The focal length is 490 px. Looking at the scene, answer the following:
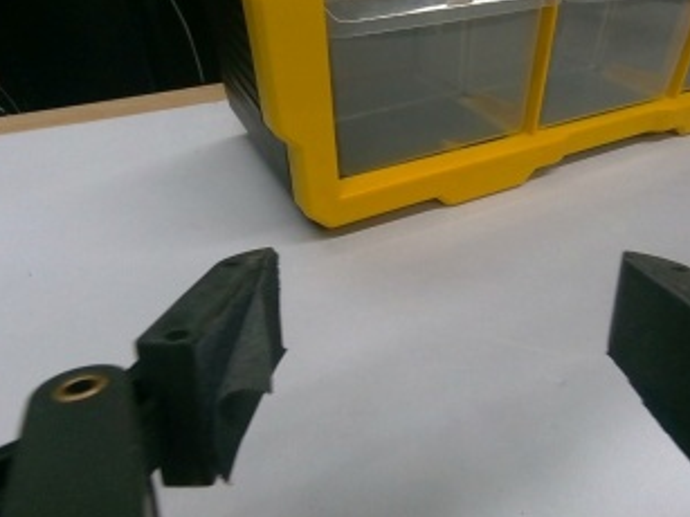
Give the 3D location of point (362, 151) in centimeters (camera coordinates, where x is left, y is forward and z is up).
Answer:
(-0.9, 23.0, 5.0)

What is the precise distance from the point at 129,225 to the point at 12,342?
0.079 meters

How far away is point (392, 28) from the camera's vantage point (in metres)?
0.191

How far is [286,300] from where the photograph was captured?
0.677ft

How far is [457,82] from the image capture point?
0.754 ft

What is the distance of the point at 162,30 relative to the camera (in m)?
1.573

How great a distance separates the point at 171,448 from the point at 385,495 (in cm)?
8.6

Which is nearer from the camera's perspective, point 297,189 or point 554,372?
point 554,372

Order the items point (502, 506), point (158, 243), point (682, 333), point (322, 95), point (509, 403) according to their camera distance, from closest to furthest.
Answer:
1. point (682, 333)
2. point (502, 506)
3. point (509, 403)
4. point (322, 95)
5. point (158, 243)

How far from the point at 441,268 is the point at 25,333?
0.168 metres

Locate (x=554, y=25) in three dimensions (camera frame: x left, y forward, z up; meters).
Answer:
(-0.102, 0.227, 0.114)

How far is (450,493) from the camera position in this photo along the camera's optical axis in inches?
5.41

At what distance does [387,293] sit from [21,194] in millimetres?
218

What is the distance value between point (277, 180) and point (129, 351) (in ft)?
0.434

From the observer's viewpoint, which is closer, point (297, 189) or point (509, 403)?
point (509, 403)

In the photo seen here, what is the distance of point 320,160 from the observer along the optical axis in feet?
0.687

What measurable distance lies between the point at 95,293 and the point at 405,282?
131 mm

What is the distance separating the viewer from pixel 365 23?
0.185 metres

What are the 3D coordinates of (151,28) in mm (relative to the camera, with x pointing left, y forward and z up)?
(579, 1541, 698)

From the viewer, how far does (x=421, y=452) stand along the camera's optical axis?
0.148 meters

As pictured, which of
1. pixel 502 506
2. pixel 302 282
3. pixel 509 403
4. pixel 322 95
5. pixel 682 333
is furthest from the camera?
pixel 302 282

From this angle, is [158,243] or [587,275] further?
[158,243]

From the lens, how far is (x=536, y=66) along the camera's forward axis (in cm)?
24.2
